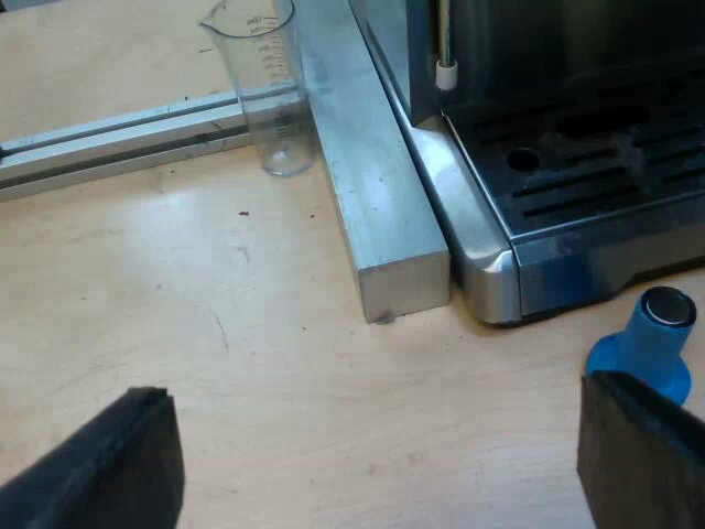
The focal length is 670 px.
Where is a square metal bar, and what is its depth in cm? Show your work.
Pixel: (369, 186)
Endpoints: (326, 164), (404, 143)
Span in pixels = sqrt((404 - 326)^2 + (164 - 143)^2) = 81 px
Real span: about 5.0 cm
Distance = focal length * real span / span in pixels = 670 * 5.0 / 81 = 41.4 cm
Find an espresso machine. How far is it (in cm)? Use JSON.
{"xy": [573, 165], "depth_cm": 37.7}
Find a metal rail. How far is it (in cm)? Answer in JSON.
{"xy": [121, 138], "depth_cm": 47.7}
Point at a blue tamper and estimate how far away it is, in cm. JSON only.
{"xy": [648, 344], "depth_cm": 30.6}
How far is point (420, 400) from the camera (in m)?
0.359
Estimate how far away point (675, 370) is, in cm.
33.7
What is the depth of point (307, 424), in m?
0.357
